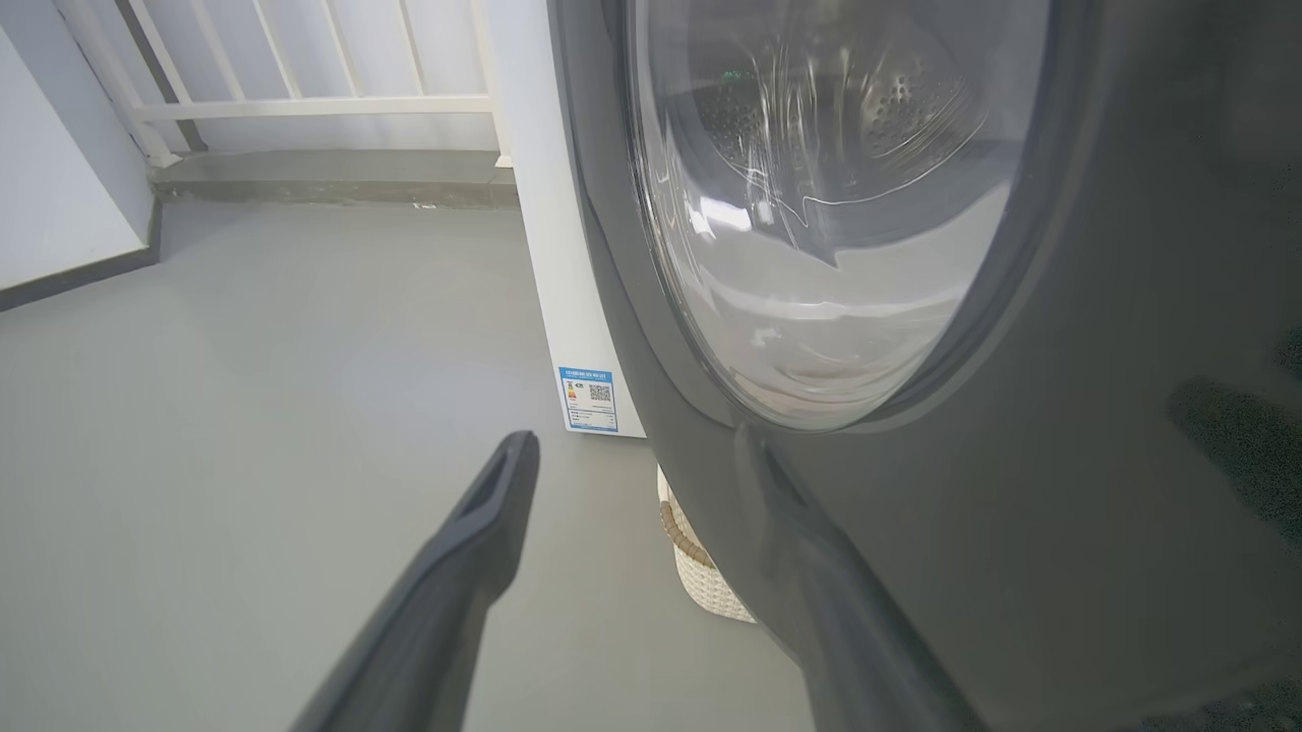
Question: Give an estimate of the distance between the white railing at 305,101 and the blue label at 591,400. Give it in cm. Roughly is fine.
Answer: The actual distance between the white railing at 305,101 and the blue label at 591,400 is close to 124 cm.

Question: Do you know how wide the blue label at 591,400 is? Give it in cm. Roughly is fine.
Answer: Edge to edge, the blue label at 591,400 spans 7 cm.

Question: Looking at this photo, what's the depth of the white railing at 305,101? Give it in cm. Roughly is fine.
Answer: Along the camera's viewing axis, the white railing at 305,101 is 125 cm out.

